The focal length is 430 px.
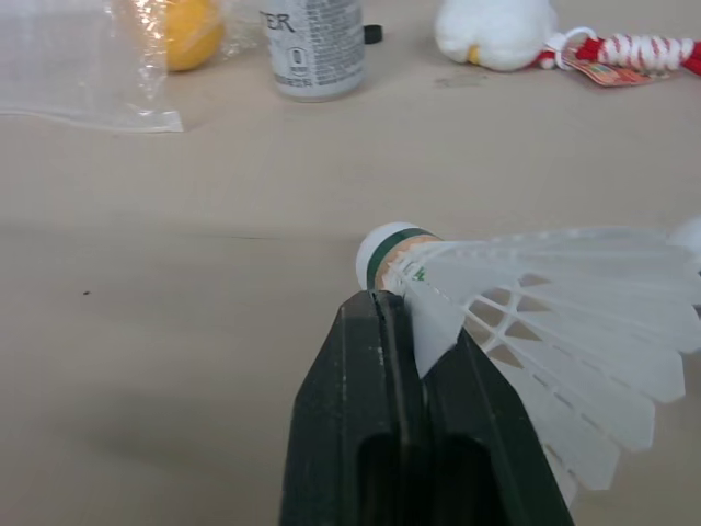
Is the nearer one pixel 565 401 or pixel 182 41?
pixel 565 401

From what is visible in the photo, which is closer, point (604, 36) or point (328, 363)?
point (328, 363)

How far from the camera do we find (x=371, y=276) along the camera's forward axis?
0.118 m

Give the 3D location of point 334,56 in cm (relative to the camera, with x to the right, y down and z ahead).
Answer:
(-1.1, -11.5, 23.7)

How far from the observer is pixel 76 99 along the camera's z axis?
0.904 ft

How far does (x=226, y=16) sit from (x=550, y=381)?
0.292 m

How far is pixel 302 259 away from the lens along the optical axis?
5.97 inches

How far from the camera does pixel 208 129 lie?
245 mm

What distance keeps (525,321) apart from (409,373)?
0.056 m

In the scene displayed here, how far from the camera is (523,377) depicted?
10.6 cm

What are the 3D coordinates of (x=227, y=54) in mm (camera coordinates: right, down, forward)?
(-91, -150, 306)

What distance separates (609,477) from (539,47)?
0.788ft

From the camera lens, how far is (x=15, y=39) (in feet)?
0.948

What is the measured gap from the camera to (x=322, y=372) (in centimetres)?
6.6

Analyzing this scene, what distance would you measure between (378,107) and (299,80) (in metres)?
0.048

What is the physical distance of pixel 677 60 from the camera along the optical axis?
22.3 centimetres

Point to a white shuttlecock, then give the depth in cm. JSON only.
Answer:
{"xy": [515, 297], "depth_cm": 10.5}

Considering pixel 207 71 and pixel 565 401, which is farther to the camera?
pixel 207 71
